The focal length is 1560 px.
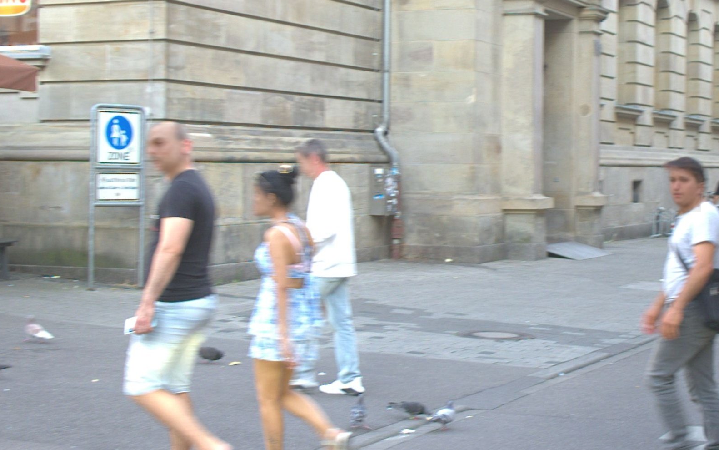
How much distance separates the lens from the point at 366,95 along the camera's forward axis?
23040mm

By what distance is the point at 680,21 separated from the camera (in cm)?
3781

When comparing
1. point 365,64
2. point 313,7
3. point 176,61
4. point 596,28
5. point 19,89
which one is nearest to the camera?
point 19,89

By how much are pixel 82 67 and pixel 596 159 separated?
11513 millimetres

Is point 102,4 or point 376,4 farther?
point 376,4

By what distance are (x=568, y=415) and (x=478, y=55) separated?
43.7ft

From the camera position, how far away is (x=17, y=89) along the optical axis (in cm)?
1669

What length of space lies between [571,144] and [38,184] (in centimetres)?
1149

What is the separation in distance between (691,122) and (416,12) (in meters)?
16.4

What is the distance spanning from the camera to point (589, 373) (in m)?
13.0

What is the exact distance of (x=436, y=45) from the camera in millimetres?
23610

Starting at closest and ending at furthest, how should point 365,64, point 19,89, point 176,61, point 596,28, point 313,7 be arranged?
point 19,89, point 176,61, point 313,7, point 365,64, point 596,28

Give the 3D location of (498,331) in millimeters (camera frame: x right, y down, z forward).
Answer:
(1392, 1059, 15602)

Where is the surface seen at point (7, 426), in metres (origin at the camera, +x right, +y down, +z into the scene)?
(-2.10, 1.19, 9.32)

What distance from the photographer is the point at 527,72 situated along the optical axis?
79.9 ft

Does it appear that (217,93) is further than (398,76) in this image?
No

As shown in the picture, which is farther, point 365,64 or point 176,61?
point 365,64

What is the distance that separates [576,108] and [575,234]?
7.16 ft

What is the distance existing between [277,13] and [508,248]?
5.76 m

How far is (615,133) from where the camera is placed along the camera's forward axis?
27.7m

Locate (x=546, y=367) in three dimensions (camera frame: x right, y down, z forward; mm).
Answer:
(1567, 1184, 13065)

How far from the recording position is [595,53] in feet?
89.7

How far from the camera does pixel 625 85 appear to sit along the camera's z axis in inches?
1293
